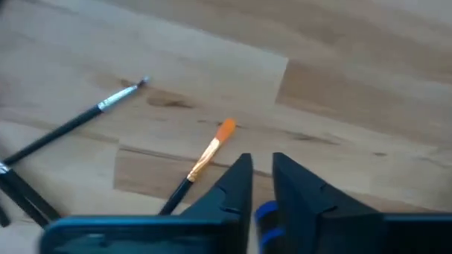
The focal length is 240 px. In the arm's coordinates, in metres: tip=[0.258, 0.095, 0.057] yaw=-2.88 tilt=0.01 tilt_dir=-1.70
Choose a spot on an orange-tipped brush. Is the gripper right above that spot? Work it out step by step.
Orange-tipped brush: pixel (226, 130)
Where the gripper would land: (257, 112)
Error right in the image: about -0.022 m
Error up in the image: about -0.014 m
Image right, in the arm's axes = (cos(yaw), sin(yaw)) = (cos(-2.88), sin(-2.88)) = (-0.966, -0.259)
Image up, in the arm's axes = (-sin(yaw), cos(yaw)) = (0.259, -0.966)
Move = error right * image right + error up * image up = -0.022 * (-0.966, -0.259) + (-0.014) * (0.259, -0.966) = (0.018, 0.019) m
Target = tip + move = (0.258, 0.095) + (0.018, 0.019) = (0.276, 0.114) m
Length of the move = sqrt(0.018^2 + 0.019^2) = 0.026 m
Lined up (within 0.02 m)? 0.026 >= 0.02, so no
